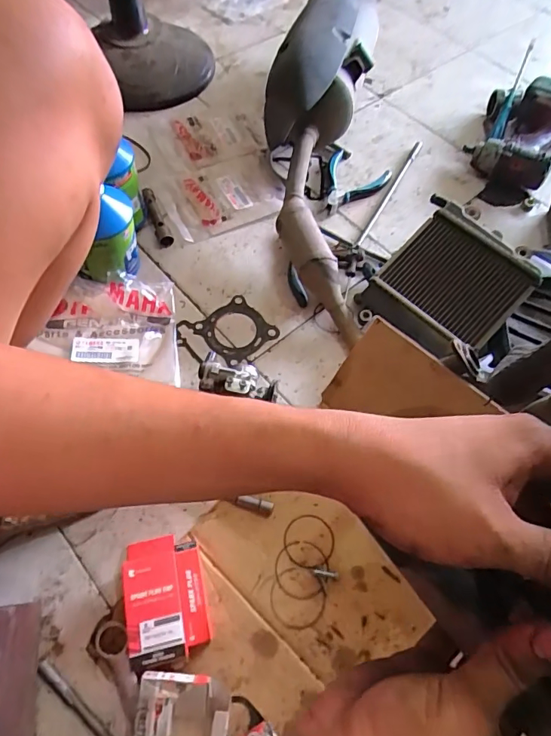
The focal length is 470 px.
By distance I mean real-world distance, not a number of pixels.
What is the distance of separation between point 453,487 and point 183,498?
0.425 ft

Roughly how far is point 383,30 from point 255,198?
2.363 ft

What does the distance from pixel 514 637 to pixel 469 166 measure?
0.880 m

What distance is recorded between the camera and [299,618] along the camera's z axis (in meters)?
0.509

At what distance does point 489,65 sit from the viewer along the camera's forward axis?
3.368ft

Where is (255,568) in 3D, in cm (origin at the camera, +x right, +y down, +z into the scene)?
(-2.2, 21.8, 52.6)

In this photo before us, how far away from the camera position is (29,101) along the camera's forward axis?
0.256 metres

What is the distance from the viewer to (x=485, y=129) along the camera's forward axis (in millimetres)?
984

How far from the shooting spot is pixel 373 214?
811mm

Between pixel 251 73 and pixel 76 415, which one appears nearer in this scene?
pixel 76 415

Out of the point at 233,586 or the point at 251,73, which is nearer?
the point at 233,586

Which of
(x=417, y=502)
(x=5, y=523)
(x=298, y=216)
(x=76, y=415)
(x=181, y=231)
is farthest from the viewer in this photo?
(x=181, y=231)

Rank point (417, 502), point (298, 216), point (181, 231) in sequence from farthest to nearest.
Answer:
point (181, 231), point (298, 216), point (417, 502)

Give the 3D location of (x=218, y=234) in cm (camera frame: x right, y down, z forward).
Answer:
(-9.1, -21.4, 75.0)

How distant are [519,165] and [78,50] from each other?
2.636ft

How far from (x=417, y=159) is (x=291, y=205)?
0.357m

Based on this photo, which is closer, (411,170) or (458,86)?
(411,170)

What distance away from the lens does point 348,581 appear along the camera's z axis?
1.724ft

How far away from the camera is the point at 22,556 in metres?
0.527

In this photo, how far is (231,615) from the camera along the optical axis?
0.507 metres

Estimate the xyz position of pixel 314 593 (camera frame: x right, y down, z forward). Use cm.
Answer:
(4.2, 24.2, 52.0)

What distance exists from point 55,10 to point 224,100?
0.707 metres

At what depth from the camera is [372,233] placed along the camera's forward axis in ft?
2.562
